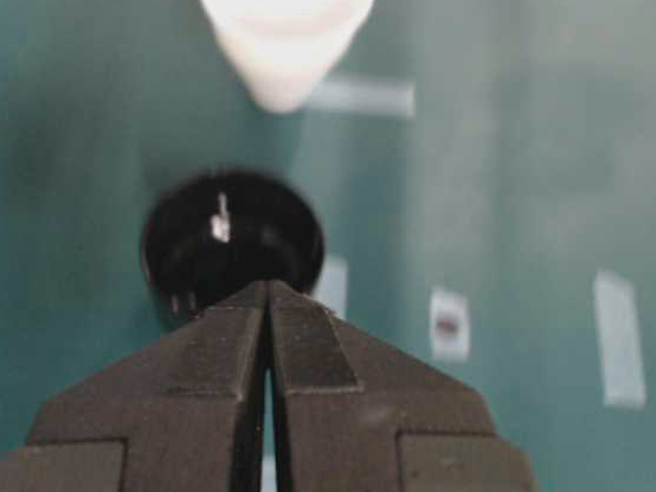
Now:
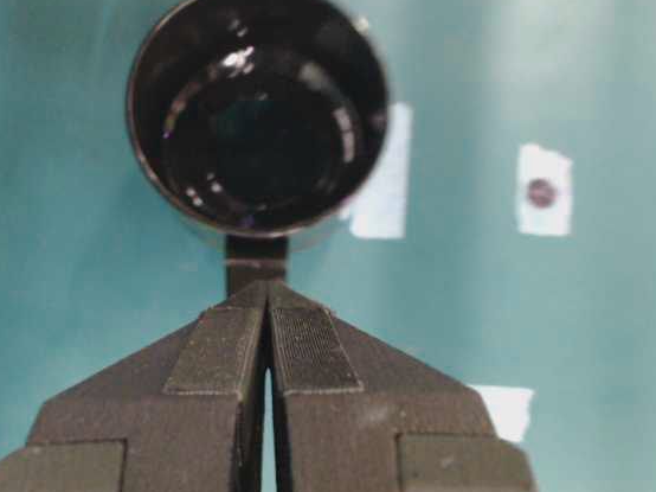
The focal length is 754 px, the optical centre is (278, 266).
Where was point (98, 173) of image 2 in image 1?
[106, 308]
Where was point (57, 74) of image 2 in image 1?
[79, 237]
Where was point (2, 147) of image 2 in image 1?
[34, 288]
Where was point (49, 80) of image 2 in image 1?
[73, 241]
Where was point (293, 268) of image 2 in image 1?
hidden
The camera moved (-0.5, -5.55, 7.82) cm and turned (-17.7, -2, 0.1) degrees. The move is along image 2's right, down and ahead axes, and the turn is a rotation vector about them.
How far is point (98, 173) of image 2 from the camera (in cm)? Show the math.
Same point in image 1: (106, 308)
Lens distortion: small
Corrected for the turn = (106, 308) rotated by (17.7, 2, -0.1) degrees = (129, 72)
Shift in y = 72 - 173 = -101 px
Pixels from centre = 72 - 266 = -194 px
Depth = (focal length * move down - pixels from centre * move ahead) / shift = (754 * (-5.55) - (-194) * 7.82) / (-101) = (-4184.7 - (-1517.08)) / (-101) = -2667.62 / (-101) = 26.4 cm
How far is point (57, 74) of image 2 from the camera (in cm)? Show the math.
Same point in image 1: (79, 237)
Lens distortion: small
Corrected for the turn = (79, 237) rotated by (17.7, 2, -0.1) degrees = (95, -5)
Shift in y = -5 - 74 = -79 px
Pixels from centre = -5 - 266 = -271 px
Depth = (focal length * move down - pixels from centre * move ahead) / shift = (754 * (-5.55) - (-271) * 7.82) / (-79) = (-4184.7 - (-2119.22)) / (-79) = -2065.48 / (-79) = 26.1 cm
